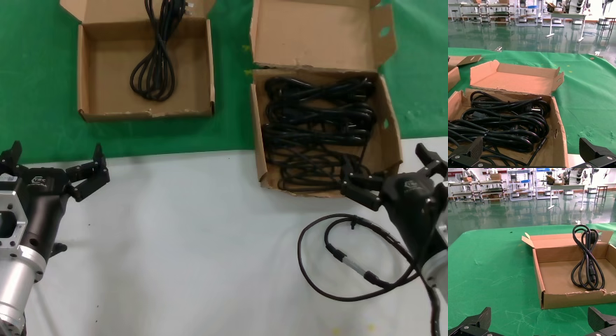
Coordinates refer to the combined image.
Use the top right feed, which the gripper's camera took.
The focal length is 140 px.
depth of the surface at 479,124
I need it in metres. 0.283 m.
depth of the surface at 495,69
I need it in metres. 0.523 m.
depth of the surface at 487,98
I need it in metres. 0.345 m.
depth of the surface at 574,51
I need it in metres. 2.768 m.
